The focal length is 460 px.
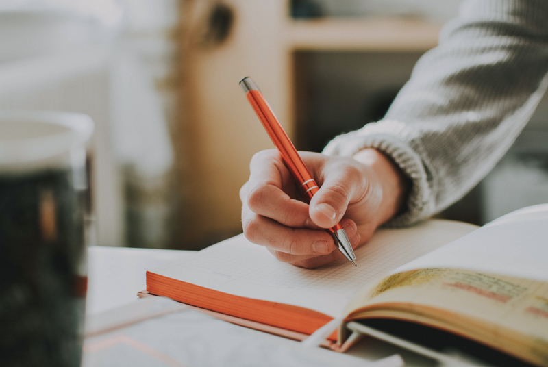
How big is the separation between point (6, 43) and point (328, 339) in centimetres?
116

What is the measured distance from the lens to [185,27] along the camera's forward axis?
1.59 m

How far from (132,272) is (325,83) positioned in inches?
57.0

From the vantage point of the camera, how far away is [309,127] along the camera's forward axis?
1.78 meters

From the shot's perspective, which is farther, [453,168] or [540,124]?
[540,124]

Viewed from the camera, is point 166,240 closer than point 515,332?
No

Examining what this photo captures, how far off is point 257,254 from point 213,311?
0.29ft

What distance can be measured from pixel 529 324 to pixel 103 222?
4.02 ft

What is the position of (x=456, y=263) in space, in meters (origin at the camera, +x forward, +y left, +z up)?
(0.32, -0.13, -0.06)

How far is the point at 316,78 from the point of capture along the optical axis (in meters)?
1.77

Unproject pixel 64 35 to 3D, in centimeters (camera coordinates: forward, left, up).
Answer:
(123, 56, 40)

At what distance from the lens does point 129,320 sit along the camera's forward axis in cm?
28

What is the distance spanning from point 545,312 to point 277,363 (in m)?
0.15

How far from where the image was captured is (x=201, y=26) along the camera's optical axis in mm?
1567

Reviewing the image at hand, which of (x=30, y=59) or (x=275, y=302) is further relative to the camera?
(x=30, y=59)

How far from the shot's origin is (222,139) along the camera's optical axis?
166 cm

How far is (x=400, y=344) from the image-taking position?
0.26m

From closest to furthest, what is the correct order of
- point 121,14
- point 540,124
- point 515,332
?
point 515,332
point 121,14
point 540,124

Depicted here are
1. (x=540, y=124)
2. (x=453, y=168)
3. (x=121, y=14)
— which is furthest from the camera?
(x=540, y=124)

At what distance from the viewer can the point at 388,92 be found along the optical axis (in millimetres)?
1654

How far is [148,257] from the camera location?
48 centimetres

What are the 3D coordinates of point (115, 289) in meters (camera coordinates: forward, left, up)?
(0.41, 0.14, -0.10)

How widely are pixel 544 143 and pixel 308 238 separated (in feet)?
4.52
